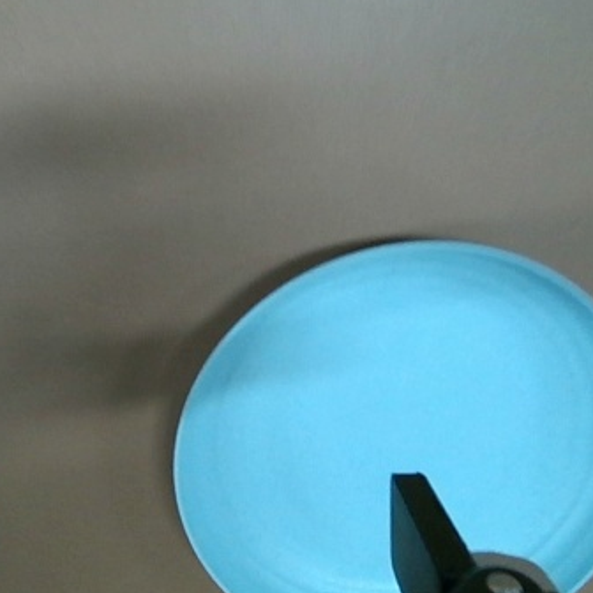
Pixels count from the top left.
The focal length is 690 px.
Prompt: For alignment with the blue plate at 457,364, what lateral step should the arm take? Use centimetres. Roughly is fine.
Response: 11 centimetres right.

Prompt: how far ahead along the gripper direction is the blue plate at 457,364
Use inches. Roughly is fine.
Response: Approximately 5 inches.

